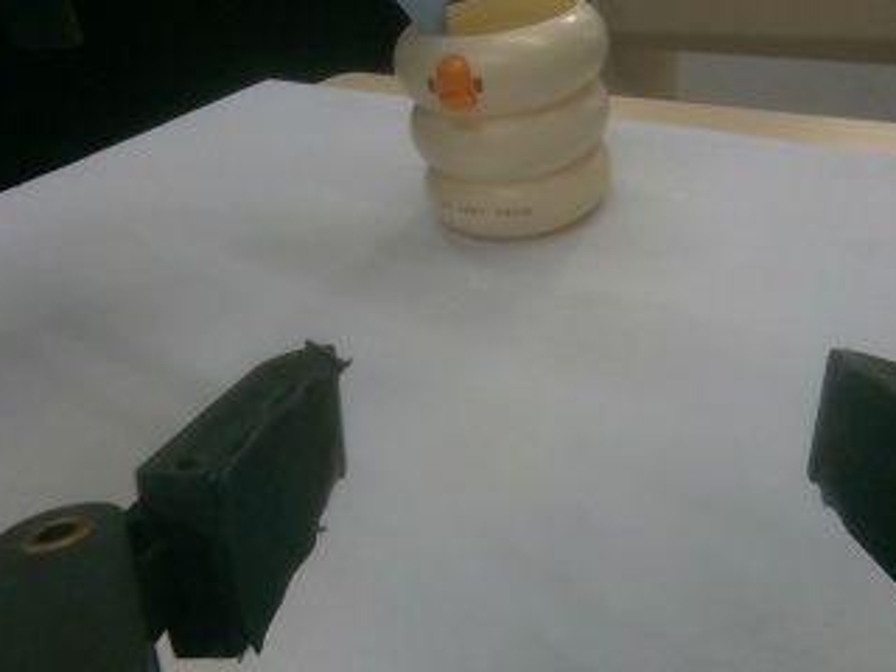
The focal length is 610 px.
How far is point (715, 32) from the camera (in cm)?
159.1
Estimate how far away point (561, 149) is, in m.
0.291
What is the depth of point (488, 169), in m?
0.290
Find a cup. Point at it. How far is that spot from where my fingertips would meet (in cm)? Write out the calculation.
Where the fingertips would meet: pixel (567, 382), depth ≈ 11.2 cm
Cup: pixel (497, 77), depth ≈ 26.2 cm
Ahead = object depth − fingertip depth = 26.2 − 11.2 = 15.0 cm
Right of the fingertips ≈ -1.8 cm
Down from the fingertips ≈ -12.1 cm
Distance = √(ahead² + right² + down²) = √(15.0² + (-1.8)² + (-12.1)²) = 19.4 cm
